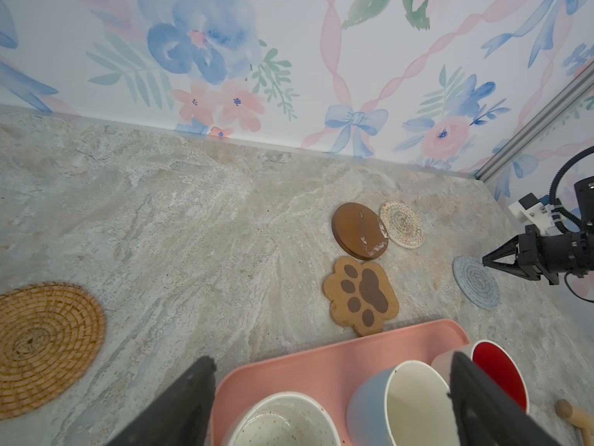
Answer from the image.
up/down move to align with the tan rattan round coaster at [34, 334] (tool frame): down 105 millimetres
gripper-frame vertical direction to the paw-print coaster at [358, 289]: down
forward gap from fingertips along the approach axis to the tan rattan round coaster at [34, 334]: 103 millimetres
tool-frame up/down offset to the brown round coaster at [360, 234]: down 134 millimetres
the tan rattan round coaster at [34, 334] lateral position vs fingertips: left 267 millimetres
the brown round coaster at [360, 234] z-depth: 442 millimetres
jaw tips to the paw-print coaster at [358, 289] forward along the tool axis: 237 millimetres
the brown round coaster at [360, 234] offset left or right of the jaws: right 55 millimetres
